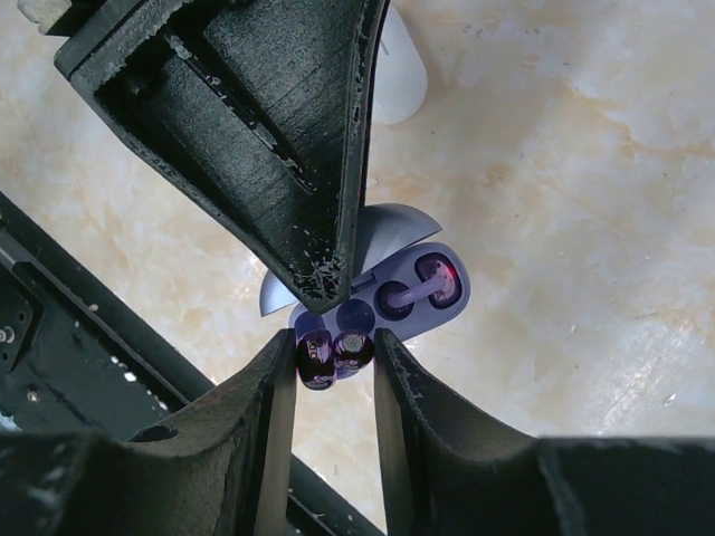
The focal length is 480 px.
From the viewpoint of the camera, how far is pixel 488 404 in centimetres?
26.1

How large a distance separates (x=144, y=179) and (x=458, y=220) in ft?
0.720

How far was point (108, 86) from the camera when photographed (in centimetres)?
9.9

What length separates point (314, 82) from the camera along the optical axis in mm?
111

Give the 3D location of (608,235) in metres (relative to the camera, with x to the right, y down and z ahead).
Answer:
(0.122, -0.016, 0.235)

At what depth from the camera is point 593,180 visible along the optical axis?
0.775 ft

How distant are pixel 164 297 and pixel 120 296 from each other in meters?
0.042

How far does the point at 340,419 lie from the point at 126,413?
172mm

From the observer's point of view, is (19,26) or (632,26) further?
(19,26)

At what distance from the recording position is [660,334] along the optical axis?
0.230 metres

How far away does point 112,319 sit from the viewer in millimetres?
360

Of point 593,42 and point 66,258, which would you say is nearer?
point 593,42

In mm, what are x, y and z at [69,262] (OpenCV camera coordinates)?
(-225, -4, 372)

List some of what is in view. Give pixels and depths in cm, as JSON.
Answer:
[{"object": "white case", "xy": [400, 78], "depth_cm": 24.5}, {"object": "table", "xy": [656, 222], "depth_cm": 22.8}, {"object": "open charging case", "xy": [417, 290], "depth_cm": 15.3}, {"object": "purple earbud", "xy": [316, 356], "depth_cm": 14.5}]

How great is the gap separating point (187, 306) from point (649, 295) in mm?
275

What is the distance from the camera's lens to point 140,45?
9.4 centimetres

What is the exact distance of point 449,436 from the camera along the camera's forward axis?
72mm

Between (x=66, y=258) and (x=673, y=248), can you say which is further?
(x=66, y=258)
